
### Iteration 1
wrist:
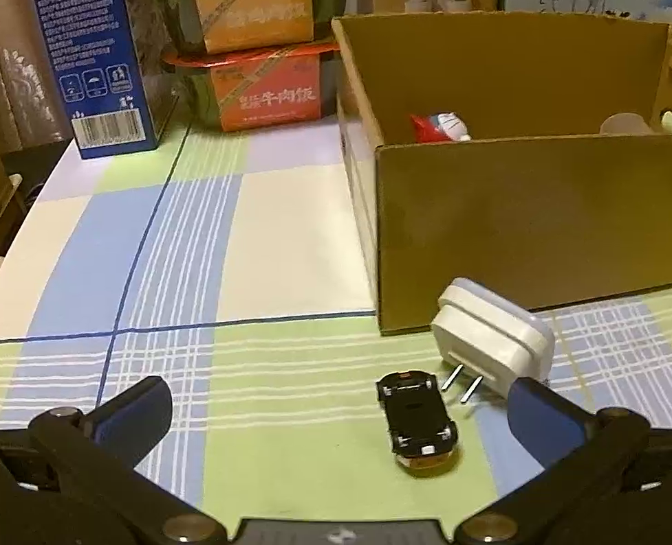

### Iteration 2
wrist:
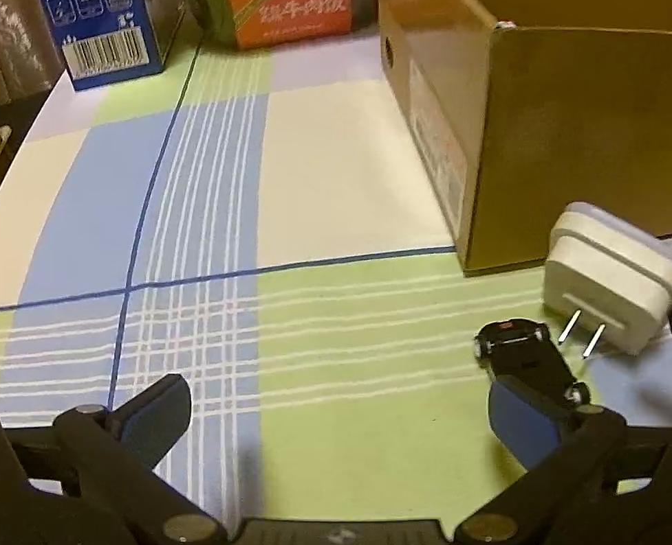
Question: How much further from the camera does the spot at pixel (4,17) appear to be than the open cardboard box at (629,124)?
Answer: 38.2 in

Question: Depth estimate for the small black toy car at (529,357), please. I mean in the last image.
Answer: 7.8 in

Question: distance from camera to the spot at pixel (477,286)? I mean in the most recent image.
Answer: 9.6 in

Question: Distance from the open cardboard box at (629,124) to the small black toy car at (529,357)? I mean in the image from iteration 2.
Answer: 4.2 in

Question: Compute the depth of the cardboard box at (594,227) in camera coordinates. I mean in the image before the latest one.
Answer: 10.3 in

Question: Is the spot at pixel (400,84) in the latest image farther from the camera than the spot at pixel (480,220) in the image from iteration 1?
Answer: Yes

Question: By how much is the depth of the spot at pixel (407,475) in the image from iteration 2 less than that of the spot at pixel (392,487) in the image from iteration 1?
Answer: 2.0 in

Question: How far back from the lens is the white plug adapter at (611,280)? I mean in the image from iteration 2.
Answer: 6.9 in

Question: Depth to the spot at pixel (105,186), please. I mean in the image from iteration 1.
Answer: 17.7 in

